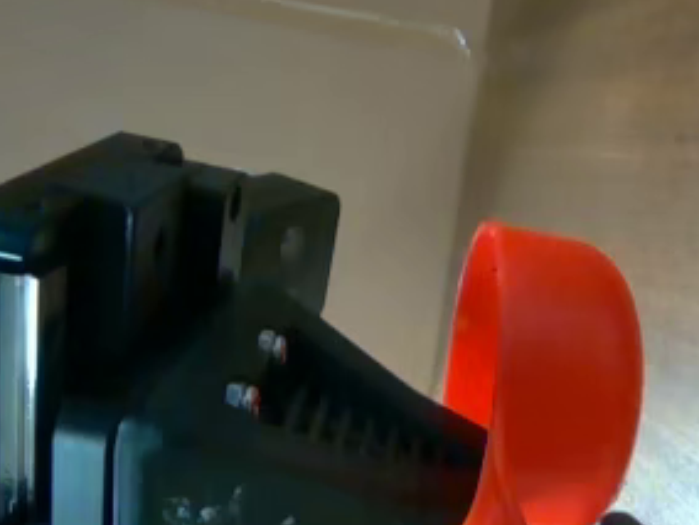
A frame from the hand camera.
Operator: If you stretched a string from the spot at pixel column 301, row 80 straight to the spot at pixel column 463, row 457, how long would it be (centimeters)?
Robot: Close to 69.6 cm.
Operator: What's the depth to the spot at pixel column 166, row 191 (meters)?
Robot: That's 0.147 m.
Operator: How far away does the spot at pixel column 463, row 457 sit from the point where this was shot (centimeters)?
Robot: It's 15.3 cm away.
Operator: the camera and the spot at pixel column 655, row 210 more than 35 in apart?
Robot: No
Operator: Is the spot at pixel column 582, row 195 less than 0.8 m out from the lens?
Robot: Yes
